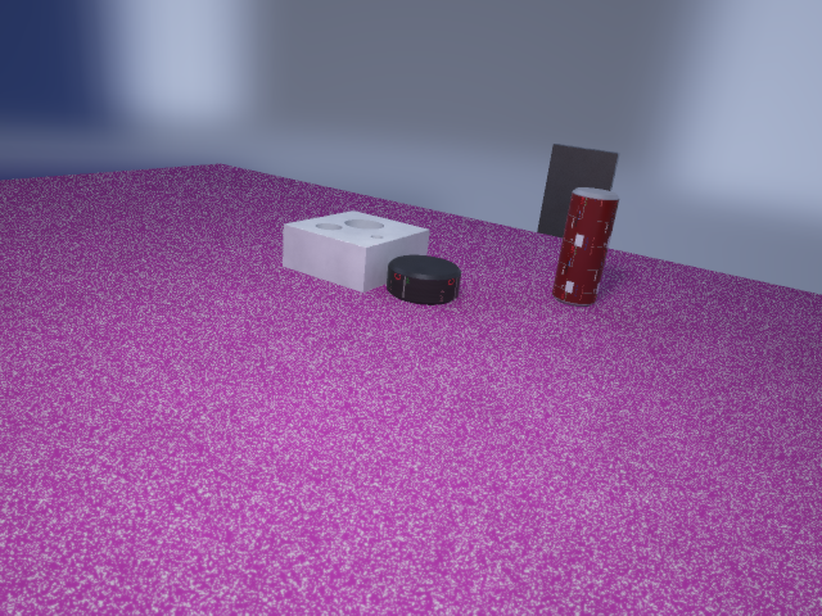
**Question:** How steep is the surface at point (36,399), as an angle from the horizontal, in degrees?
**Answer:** 0

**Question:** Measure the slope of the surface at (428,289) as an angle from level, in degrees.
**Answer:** 90

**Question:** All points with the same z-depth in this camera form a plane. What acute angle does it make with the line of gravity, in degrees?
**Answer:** 21

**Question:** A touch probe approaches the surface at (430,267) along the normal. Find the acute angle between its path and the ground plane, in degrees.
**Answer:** 90

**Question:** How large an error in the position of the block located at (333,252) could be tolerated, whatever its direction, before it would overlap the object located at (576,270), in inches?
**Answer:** 6.6

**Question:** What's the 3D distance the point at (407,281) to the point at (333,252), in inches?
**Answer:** 3.9

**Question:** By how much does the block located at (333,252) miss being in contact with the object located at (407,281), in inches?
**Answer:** 0.2

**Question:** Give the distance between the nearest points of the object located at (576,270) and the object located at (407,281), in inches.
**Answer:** 4.7

